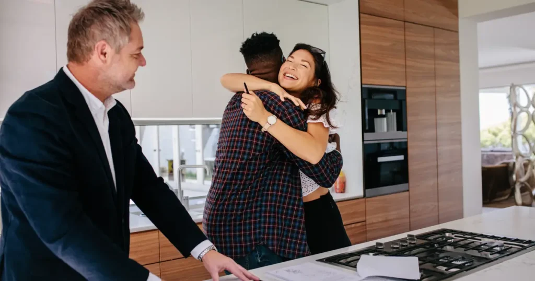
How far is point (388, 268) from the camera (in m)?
1.383
